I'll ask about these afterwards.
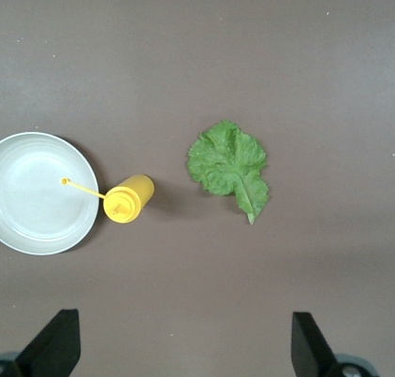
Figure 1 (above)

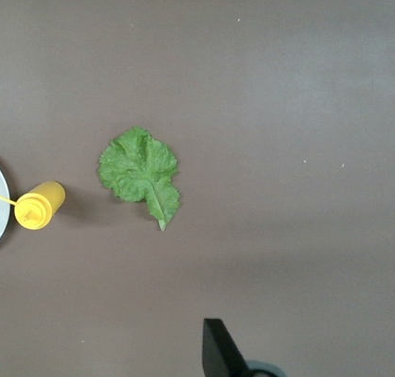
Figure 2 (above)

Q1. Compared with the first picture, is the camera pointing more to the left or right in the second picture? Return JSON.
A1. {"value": "right"}

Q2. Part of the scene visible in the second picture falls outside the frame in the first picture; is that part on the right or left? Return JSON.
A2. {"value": "right"}

